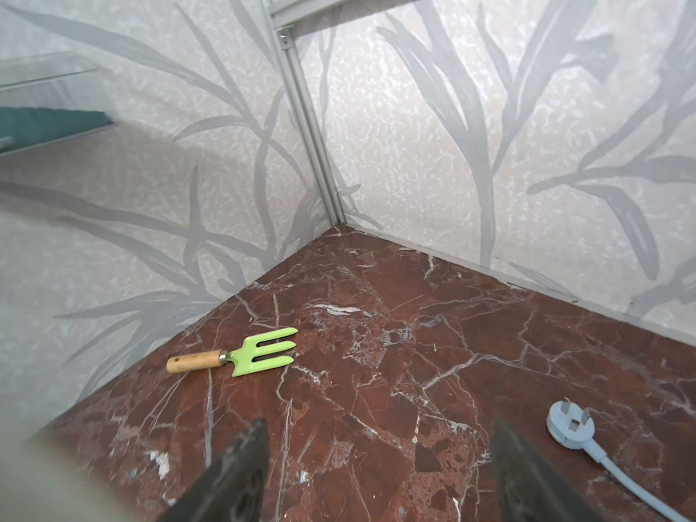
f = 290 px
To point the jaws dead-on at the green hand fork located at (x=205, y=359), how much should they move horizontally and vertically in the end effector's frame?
left 25.8 cm, down 22.7 cm
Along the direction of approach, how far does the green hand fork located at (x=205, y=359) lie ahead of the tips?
26.5 cm
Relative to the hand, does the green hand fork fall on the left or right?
left
